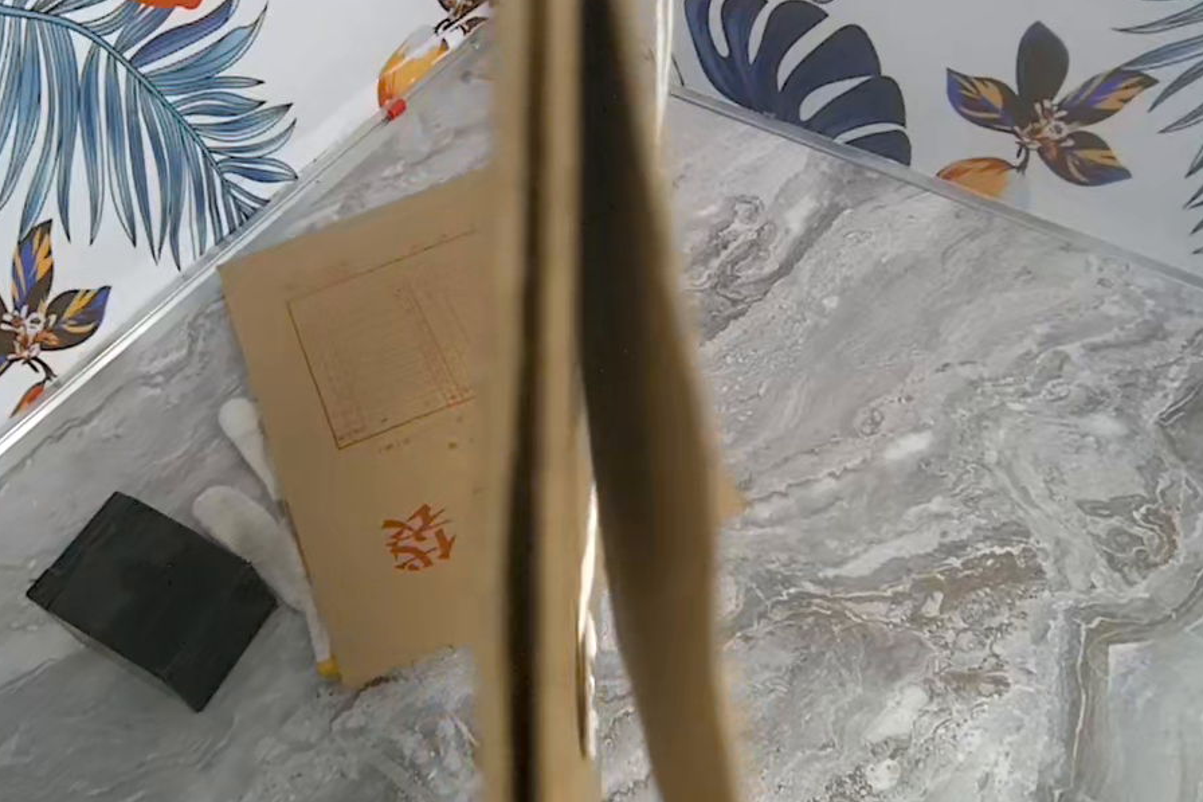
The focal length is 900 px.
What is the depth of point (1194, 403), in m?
0.530
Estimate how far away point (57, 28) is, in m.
0.519
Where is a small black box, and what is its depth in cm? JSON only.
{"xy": [148, 589], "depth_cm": 46.2}
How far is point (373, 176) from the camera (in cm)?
71.0
